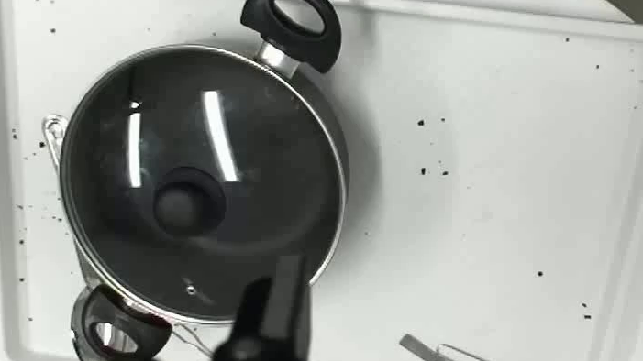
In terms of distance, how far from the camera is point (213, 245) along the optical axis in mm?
627

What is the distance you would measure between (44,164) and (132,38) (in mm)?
171

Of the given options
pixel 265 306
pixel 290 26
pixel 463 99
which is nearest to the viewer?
pixel 265 306

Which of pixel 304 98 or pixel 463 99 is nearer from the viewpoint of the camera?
pixel 304 98

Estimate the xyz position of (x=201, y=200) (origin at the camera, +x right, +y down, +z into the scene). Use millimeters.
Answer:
(-90, 15, 512)

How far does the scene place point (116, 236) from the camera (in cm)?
62.6

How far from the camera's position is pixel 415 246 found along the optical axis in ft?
2.15

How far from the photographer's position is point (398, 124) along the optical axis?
2.042 ft

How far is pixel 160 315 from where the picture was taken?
2.024ft

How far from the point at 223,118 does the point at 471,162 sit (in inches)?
9.03

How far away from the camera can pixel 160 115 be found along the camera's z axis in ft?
2.00

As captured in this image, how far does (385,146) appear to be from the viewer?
631 millimetres

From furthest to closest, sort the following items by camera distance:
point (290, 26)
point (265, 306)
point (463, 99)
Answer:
point (463, 99) > point (290, 26) > point (265, 306)

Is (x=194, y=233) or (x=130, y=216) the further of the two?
(x=130, y=216)

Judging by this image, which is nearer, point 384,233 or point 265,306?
point 265,306

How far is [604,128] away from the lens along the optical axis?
590 millimetres

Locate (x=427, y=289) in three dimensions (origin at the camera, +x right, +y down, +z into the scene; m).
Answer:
(0.107, 0.109, 0.665)

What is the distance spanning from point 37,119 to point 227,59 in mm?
268

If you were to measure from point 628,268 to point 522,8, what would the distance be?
25.8cm

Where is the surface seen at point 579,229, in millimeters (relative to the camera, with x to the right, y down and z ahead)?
(243, 46, 619)

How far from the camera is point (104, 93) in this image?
591 millimetres

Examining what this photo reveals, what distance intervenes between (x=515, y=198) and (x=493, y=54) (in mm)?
136

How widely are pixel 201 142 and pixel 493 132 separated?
264 millimetres
